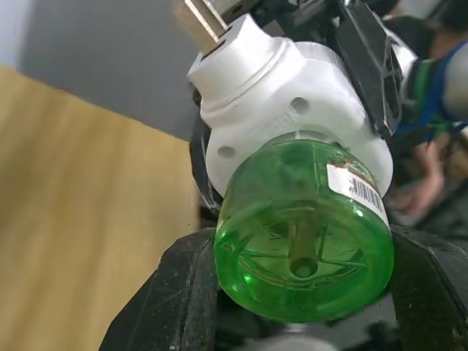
Question: How wide must the gripper open to fit around the green liquid bottle @ (305, 254)? (in millimetres) Roughly is fine.
Answer: About 39 millimetres, judging by the image.

Question: Could you estimate how far the green liquid bottle @ (305, 254) is from the camera? (in millimetres) Roughly is fine.
Answer: Its depth is about 91 millimetres.

